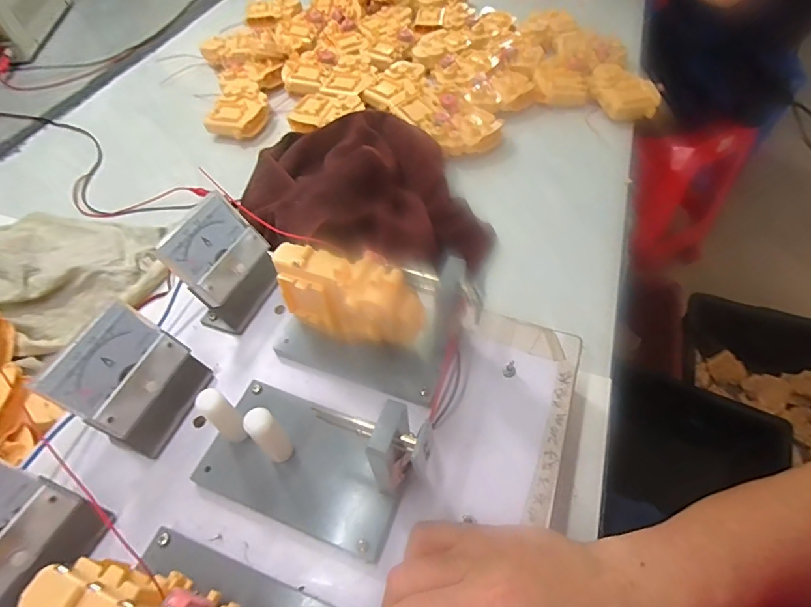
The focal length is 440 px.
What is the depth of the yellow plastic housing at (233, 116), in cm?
60.4
